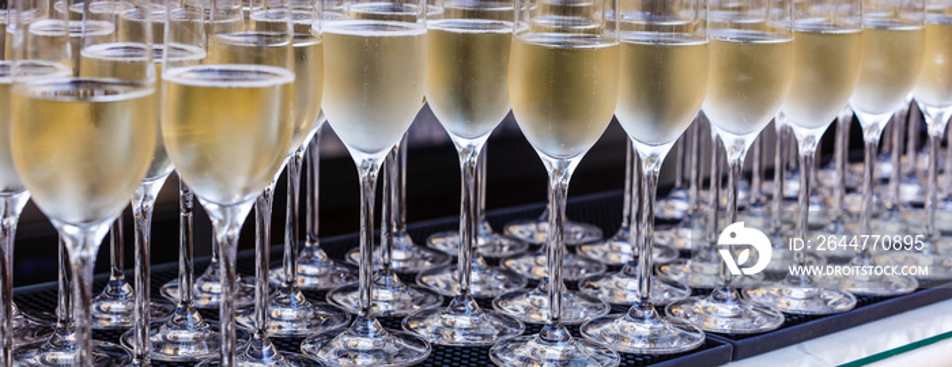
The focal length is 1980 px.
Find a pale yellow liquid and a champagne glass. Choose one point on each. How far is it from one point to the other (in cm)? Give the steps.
Pale yellow liquid: at (82, 144), depth ≈ 86.3 cm
Champagne glass: at (386, 273), depth ≈ 119.8 cm
Gap in the image plane ≈ 13.8 cm
Depth gap = 119.8 - 86.3 = 33.5 cm
Total distance = √(gap in the image plane² + depth gap²) = √(13.8² + 33.5²) = 36.2 cm
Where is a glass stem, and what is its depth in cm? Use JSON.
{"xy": [556, 246], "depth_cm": 105.4}
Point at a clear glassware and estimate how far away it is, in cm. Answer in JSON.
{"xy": [185, 316], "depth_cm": 107.4}
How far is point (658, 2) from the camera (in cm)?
105.3
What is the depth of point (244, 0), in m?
1.00
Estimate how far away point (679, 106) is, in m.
1.06
